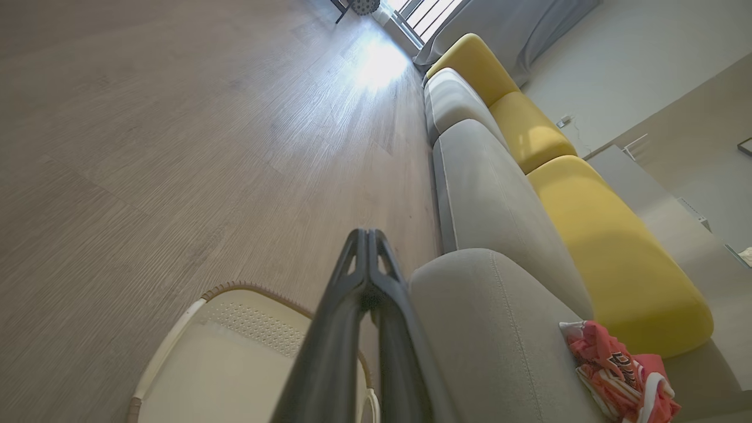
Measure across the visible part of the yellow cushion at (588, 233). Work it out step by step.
Actual size ~ 110.6 cm
Endpoints: (536, 169), (684, 351)
Apparent size = sqrt((684 - 536)**2 + (351 - 169)**2) = 235 px
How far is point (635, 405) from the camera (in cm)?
42.1
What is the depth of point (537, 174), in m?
1.785
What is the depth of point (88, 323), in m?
0.368
